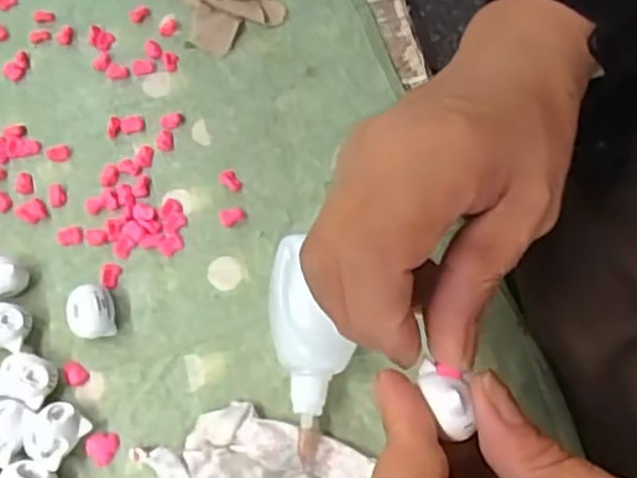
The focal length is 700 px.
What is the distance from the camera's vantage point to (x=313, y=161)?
378 mm

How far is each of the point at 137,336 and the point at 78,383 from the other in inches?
1.34

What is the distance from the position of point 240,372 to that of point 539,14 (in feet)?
0.68

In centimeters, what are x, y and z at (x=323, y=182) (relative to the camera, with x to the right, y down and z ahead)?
(0.2, -3.1, 37.3)

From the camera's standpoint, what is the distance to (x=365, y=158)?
0.799 ft

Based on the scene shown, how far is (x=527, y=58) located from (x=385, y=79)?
0.13 metres

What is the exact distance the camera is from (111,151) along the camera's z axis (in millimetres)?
379

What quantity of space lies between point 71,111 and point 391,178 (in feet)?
0.78

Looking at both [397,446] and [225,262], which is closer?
[397,446]

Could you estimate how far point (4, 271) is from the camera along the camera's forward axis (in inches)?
13.29

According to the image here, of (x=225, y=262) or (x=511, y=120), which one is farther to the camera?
(x=225, y=262)

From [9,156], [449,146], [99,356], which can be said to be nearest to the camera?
[449,146]

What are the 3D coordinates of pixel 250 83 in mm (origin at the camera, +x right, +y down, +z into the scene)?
(-40, -91, 394)

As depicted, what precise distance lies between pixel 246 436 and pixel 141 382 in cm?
5.9

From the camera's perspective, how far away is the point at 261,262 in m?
0.36

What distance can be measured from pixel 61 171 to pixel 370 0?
0.21m

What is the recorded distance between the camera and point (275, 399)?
0.33m

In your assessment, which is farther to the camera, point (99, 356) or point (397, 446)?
point (99, 356)

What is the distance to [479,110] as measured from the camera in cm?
23.5

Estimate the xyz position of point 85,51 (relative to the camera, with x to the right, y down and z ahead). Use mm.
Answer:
(-140, -113, 403)

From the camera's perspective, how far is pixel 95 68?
1.307ft

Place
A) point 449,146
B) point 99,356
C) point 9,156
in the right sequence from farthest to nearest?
point 9,156 → point 99,356 → point 449,146

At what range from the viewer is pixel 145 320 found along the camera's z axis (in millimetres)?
348
